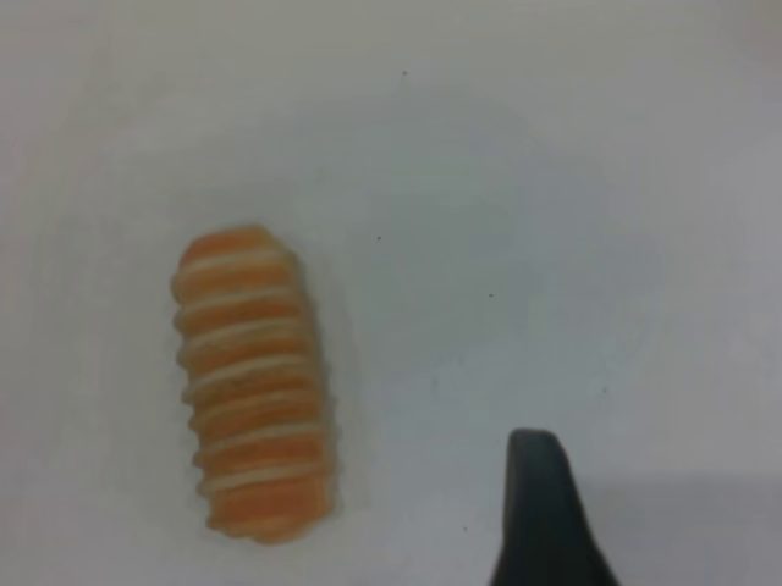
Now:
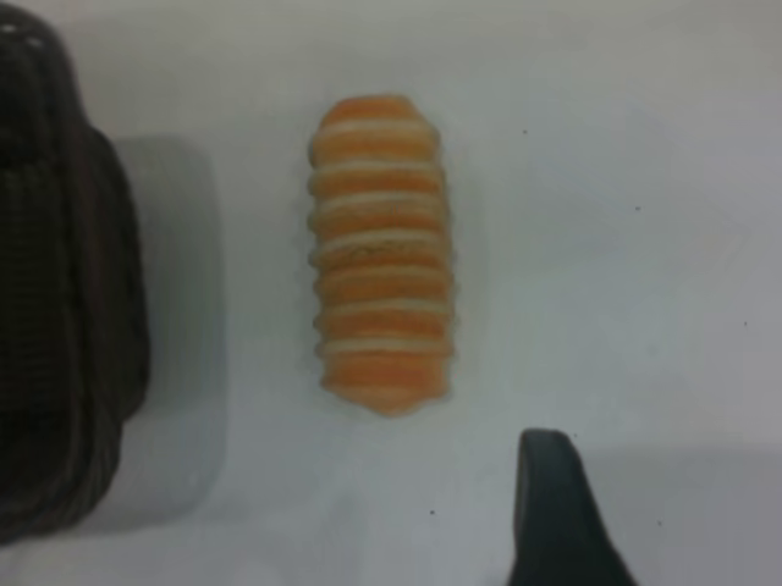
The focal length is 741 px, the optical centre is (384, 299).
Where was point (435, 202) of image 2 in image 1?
[297, 323]
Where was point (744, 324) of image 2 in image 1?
[604, 393]
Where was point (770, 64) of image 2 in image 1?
[589, 145]
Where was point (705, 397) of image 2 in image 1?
[579, 470]
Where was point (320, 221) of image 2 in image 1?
[188, 359]
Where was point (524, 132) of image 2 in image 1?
[379, 240]
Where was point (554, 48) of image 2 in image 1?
[394, 158]
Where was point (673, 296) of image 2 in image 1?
[536, 376]
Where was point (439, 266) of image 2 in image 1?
[308, 386]
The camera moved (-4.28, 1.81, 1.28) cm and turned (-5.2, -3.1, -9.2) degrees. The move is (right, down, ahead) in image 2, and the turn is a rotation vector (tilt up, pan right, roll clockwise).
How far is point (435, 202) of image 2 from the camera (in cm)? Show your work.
Match in image 1: (297, 323)
Lens distortion: small
Corrected for the turn = (297, 323) rotated by (5.2, 3.1, 9.2) degrees = (340, 245)
Disparity in x = 340 − 435 = -95 px
Pixels from centre = 340 − 384 = -44 px
Depth = (focal length × move right − pixels from centre × move ahead) ÷ disparity = (741 × (-4.28) − (-44) × 1.28) ÷ (-95) = (-3171.48 − (-56.32)) ÷ (-95) = -3115.16 ÷ (-95) = 32.8 cm
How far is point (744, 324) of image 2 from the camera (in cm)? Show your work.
Match in image 1: (604, 393)
Lens distortion: small
Corrected for the turn = (604, 393) rotated by (5.2, 3.1, 9.2) degrees = (633, 364)
Disparity in x = 633 − 744 = -111 px
Pixels from centre = 633 − 384 = 249 px
Depth = (focal length × move right − pixels from centre × move ahead) ÷ disparity = (741 × (-4.28) − 249 × 1.28) ÷ (-111) = (-3171.48 − 318.72) ÷ (-111) = -3490.2 ÷ (-111) = 31.4 cm
